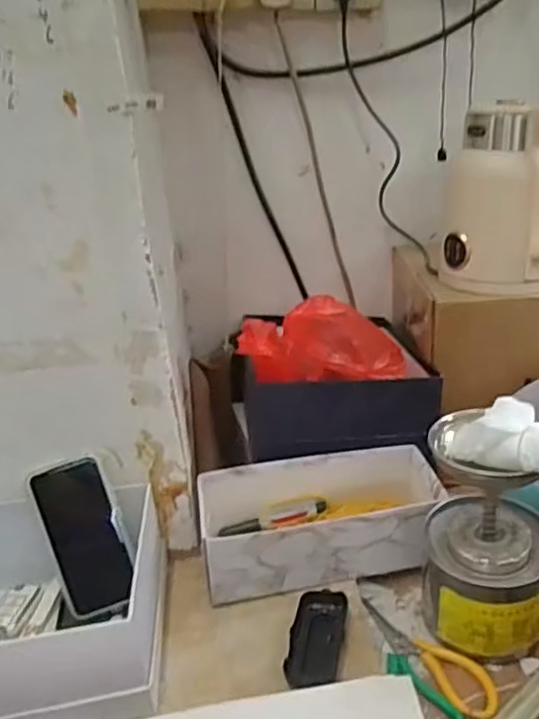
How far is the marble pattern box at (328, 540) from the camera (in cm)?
76.9
